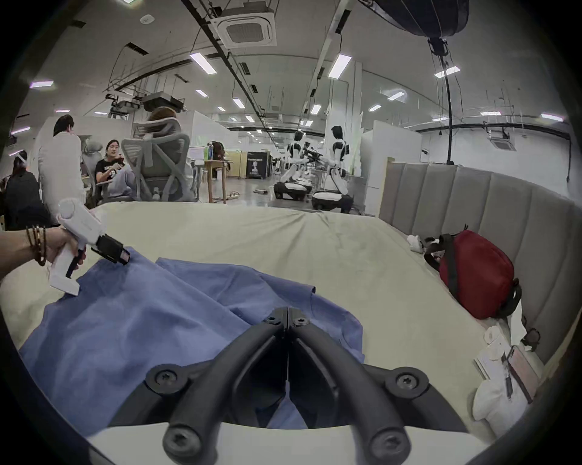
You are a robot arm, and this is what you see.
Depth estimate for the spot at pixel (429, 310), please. 25.9 centimetres
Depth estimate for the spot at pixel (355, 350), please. 18.6 centimetres
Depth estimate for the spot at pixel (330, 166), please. 272.0 centimetres
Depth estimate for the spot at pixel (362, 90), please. 462.1 centimetres
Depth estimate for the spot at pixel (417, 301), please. 29.0 centimetres
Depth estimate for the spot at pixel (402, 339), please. 20.5 centimetres
